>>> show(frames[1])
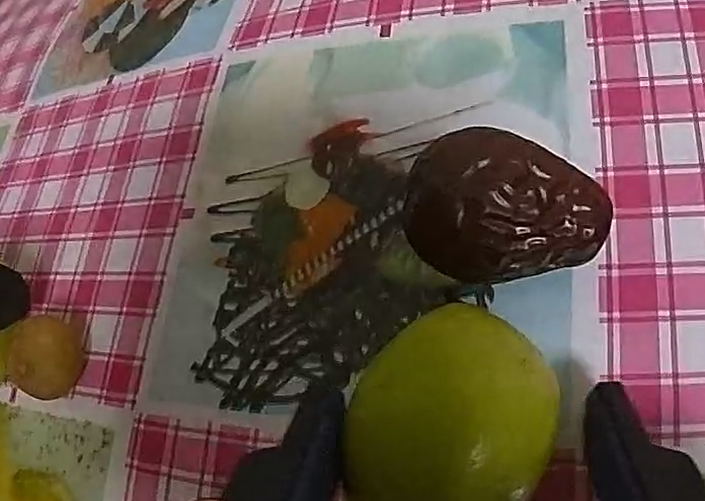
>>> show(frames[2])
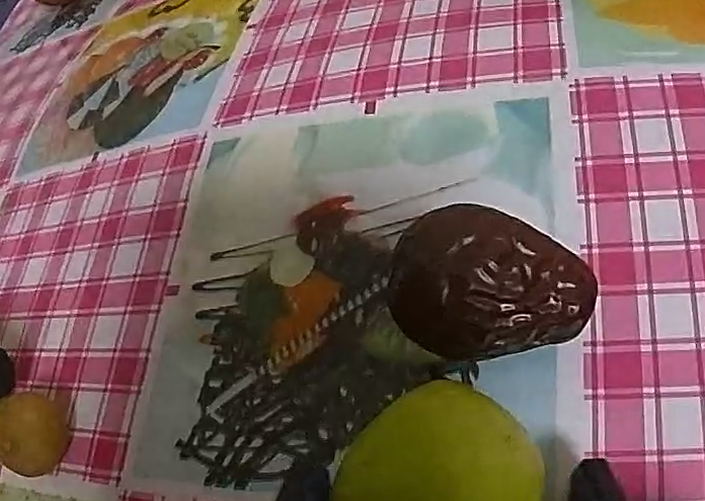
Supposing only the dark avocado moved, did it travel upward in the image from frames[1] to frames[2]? no
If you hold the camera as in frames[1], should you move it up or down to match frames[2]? up
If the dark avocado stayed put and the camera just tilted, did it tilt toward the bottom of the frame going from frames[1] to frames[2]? no
